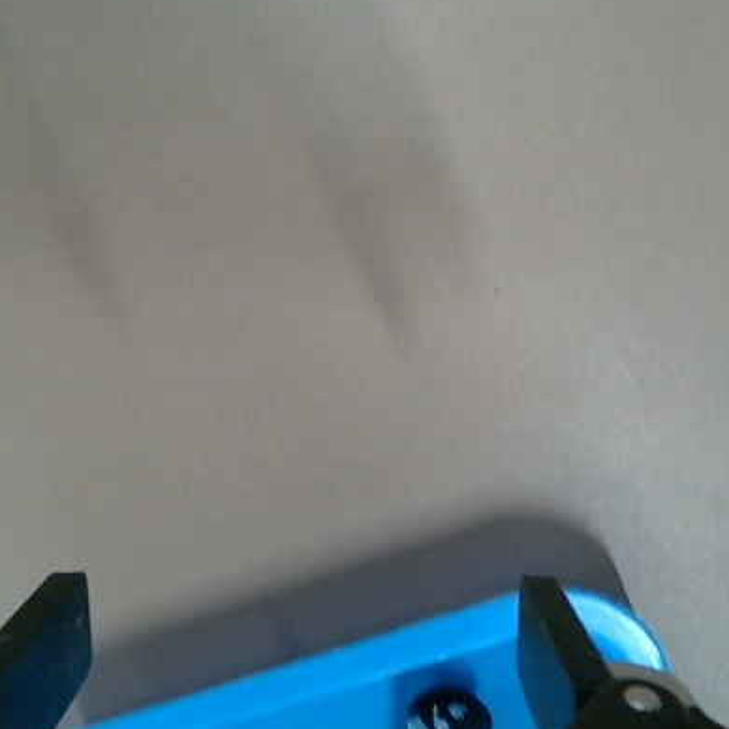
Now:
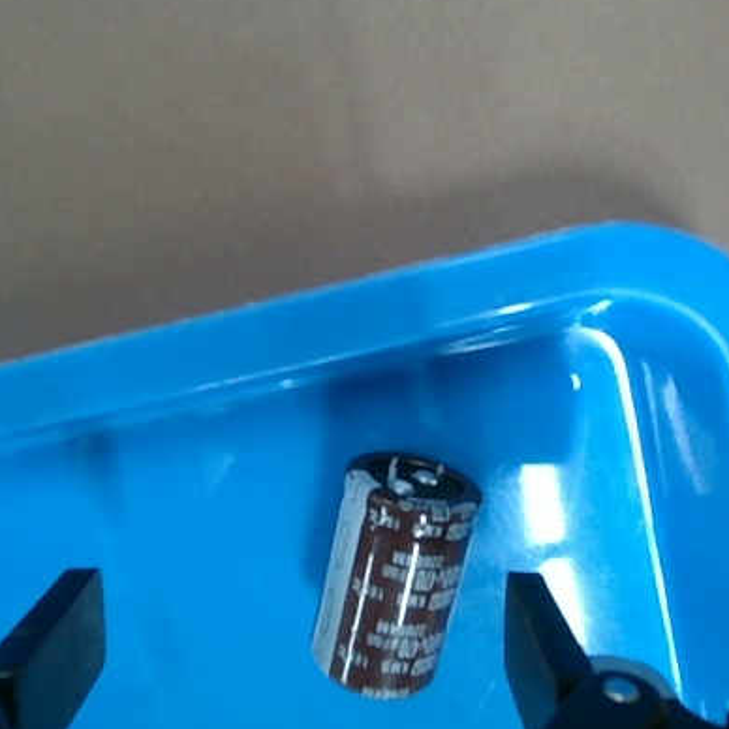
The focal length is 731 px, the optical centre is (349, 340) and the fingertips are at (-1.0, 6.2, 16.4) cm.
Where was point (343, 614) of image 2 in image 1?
out of view
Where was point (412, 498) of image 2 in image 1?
out of view
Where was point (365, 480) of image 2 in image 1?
[419, 725]
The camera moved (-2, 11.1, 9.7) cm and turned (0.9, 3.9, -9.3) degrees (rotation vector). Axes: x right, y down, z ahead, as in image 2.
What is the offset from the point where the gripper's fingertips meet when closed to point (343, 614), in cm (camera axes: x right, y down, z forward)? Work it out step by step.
Same point in image 1: out of view, so can't triangulate
Depth by eye ≈ 15.5 cm
Right of the camera = (x - centre x) · depth / focal length = (343 - 349) · 15.5 / 731 = -0.1 cm
Down from the camera = (y - centre y) · depth / focal length = (614 - 340) · 15.5 / 731 = 5.8 cm
From the fingertips = (right, down, depth) - fingertips = (-0.1, 5.8, 15.5) - (-1.0, 6.2, 16.4) = (0.9, -0.4, -0.9) cm
Is that point where the fingertips would close? yes
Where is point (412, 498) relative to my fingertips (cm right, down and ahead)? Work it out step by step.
Same point in image 1: out of view, so can't triangulate
Depth by eye ≈ 14.9 cm
Right of the camera = (x - centre x) · depth / focal length = (412 - 349) · 14.9 / 731 = 1.3 cm
Down from the camera = (y - centre y) · depth / focal length = (498 - 340) · 14.9 / 731 = 3.2 cm
From the fingertips = (right, down, depth) - fingertips = (1.3, 3.2, 14.9) - (-1.0, 6.2, 16.4) = (2.3, -3.0, -1.5) cm
Is that point where the fingertips would close? no
